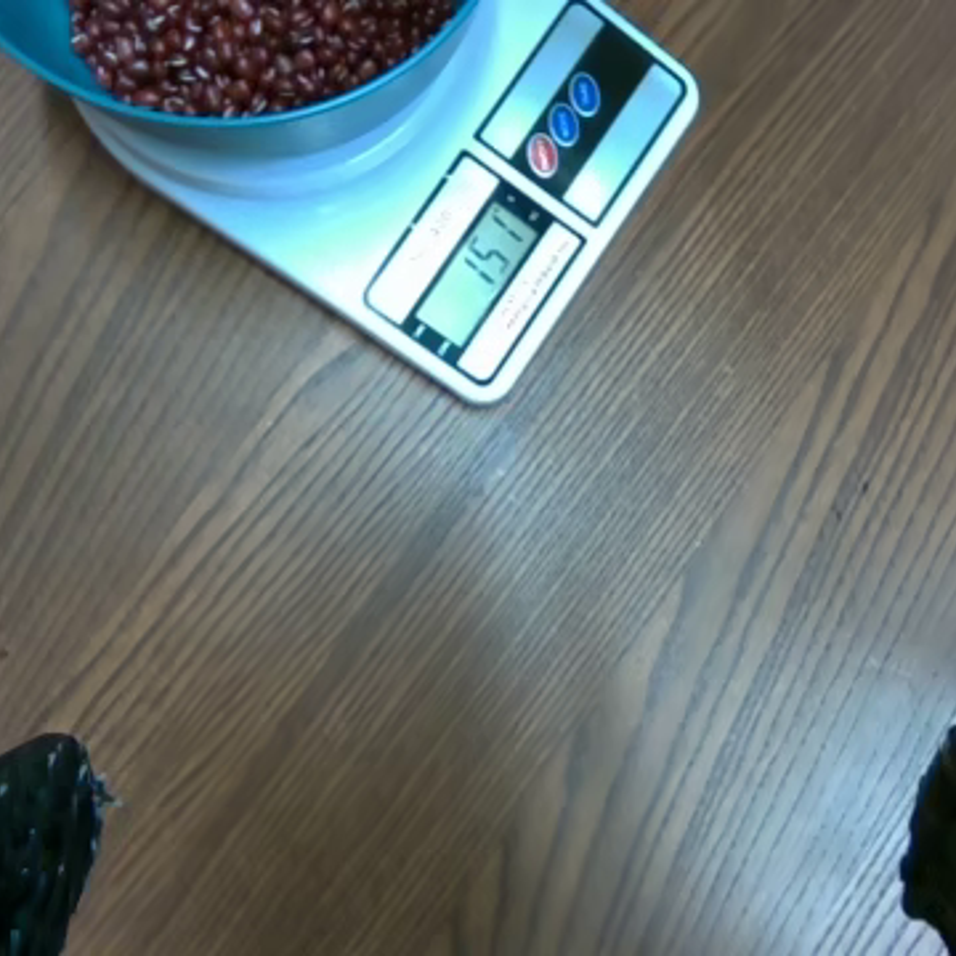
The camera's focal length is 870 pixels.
Give me the depth of the display at (481, 266).
1: 12.3 inches
2: 22.8 inches
Answer:
1
Give the two-axis move, ignoring depth, that centers the gripper on the display at (481, 266).
Answer:
Left 0.5 inches / up 0.2 inches
